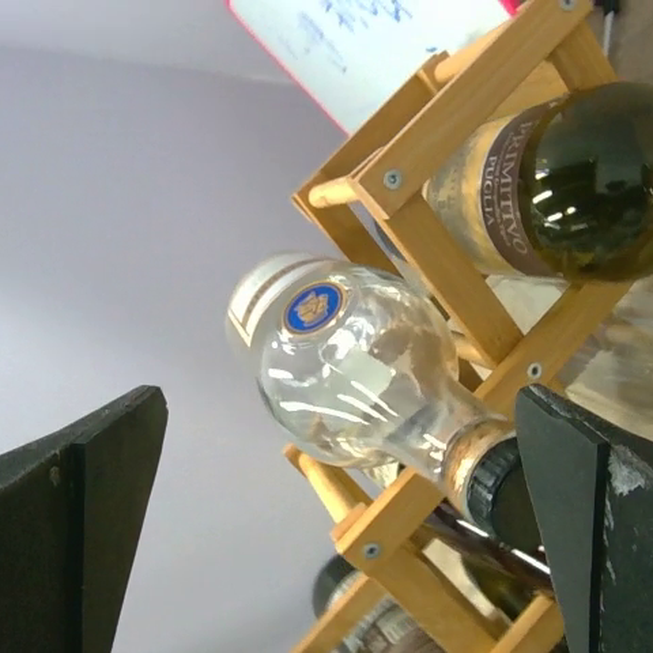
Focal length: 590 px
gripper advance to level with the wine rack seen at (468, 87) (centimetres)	13.7
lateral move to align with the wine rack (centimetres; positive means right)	4.9
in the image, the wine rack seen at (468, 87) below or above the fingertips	above
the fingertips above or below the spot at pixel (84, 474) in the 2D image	above
